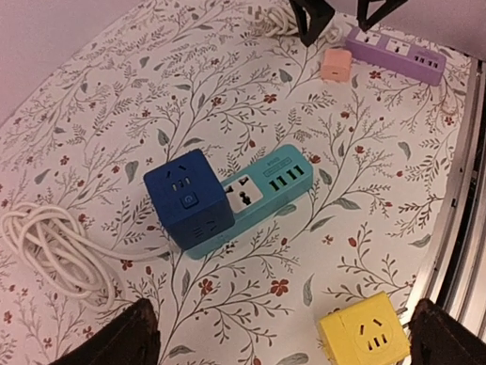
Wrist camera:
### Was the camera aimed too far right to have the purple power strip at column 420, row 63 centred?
no

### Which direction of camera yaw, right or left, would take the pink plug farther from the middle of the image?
left

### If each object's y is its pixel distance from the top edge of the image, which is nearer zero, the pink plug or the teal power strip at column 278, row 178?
the pink plug

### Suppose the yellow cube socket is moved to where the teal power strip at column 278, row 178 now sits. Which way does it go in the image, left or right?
left

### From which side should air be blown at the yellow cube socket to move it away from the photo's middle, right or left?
left

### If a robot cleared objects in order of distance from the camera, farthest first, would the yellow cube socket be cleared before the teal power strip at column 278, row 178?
no

